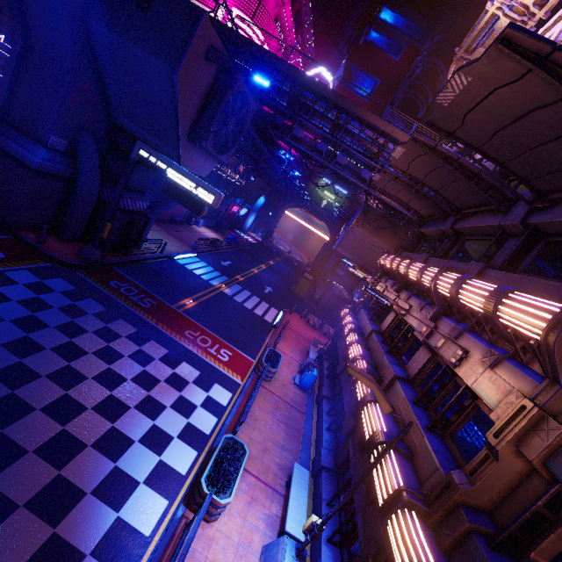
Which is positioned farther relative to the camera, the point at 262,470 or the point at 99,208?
the point at 99,208

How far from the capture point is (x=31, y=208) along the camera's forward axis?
14.9 m

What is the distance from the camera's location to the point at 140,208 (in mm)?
19719

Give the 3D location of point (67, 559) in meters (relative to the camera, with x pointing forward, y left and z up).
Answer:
(5.88, 4.48, -5.84)

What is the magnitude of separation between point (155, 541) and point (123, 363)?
6.21 meters

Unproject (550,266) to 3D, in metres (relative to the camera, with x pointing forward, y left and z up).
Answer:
(7.65, -7.33, 0.39)

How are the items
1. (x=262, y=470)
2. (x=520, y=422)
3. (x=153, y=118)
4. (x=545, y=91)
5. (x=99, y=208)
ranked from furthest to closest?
(x=99, y=208) → (x=153, y=118) → (x=262, y=470) → (x=545, y=91) → (x=520, y=422)

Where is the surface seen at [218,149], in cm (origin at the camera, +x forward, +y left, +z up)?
(1753, 392, 819)

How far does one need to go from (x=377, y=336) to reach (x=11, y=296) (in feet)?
52.3

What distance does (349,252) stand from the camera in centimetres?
3434

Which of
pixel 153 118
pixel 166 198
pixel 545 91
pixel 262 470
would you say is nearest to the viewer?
pixel 545 91

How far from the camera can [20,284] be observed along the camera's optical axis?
39.0 feet

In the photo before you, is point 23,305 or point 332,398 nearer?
point 23,305

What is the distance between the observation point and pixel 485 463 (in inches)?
205

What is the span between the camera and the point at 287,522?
27.0ft

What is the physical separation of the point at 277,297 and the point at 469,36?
84.3 ft

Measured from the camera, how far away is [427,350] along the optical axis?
10055mm

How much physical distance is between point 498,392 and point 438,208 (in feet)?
37.9

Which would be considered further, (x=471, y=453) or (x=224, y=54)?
(x=224, y=54)

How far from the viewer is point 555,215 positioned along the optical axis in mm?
7535

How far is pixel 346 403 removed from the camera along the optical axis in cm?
1259

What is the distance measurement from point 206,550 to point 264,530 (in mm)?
1948

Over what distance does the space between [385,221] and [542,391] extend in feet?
91.3
